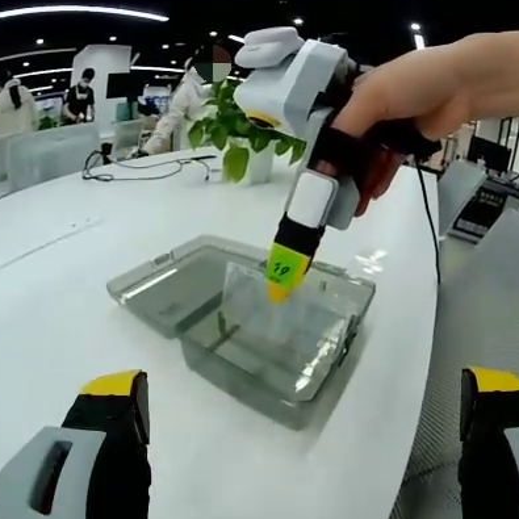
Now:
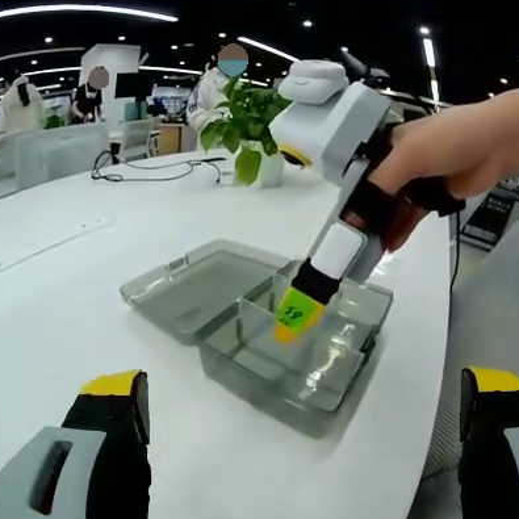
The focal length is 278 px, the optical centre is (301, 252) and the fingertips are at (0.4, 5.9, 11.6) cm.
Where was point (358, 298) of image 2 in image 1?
[342, 292]
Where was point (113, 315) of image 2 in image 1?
[101, 312]
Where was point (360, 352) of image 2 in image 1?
[341, 343]
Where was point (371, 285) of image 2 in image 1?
[355, 279]
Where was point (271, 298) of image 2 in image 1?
[253, 290]
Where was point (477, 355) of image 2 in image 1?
[468, 350]
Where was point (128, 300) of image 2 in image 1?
[114, 296]
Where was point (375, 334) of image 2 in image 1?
[356, 324]
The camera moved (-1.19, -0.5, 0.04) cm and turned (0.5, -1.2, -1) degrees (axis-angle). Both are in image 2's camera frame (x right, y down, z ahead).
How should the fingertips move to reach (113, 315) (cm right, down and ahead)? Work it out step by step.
In image 1: (101, 312)
Lens distortion: too large to triangulate
Depth by eye ~ 23.7 cm
Right of the camera ~ -19.8 cm
Down from the camera ~ 6.7 cm
From the fingertips = (right, down, depth) - fingertips = (-19.8, 6.7, 23.7) - (0.4, 5.9, 11.6) = (-20.2, 0.8, 12.1) cm
Between the fingers? no
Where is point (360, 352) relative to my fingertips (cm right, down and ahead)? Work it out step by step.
In image 1: (341, 343)
Lens distortion: too large to triangulate
Depth by eye ~ 18.4 cm
Right of the camera ~ 4.1 cm
Down from the camera ~ 7.1 cm
From the fingertips = (right, down, depth) - fingertips = (4.1, 7.1, 18.4) - (0.4, 5.9, 11.6) = (3.7, 1.2, 6.8) cm
Between the fingers? no
